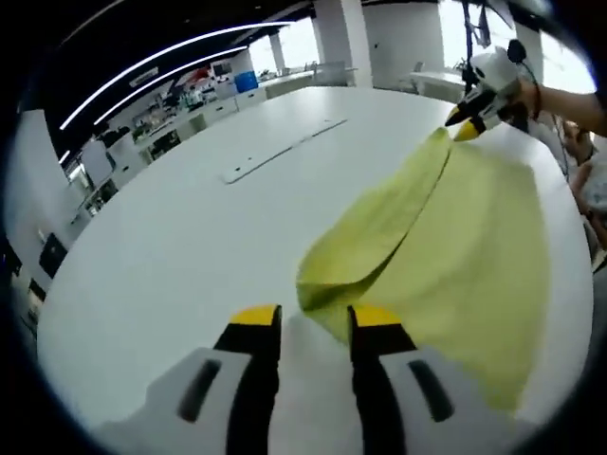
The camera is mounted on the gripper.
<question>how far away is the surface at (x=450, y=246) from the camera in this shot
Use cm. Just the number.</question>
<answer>14.2</answer>
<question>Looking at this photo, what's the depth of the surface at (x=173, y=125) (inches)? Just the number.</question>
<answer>65.9</answer>
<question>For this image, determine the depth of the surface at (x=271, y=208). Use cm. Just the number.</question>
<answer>22.4</answer>
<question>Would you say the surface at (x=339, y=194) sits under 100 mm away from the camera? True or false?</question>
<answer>False</answer>
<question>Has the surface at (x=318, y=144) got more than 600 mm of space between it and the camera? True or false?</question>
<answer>False</answer>
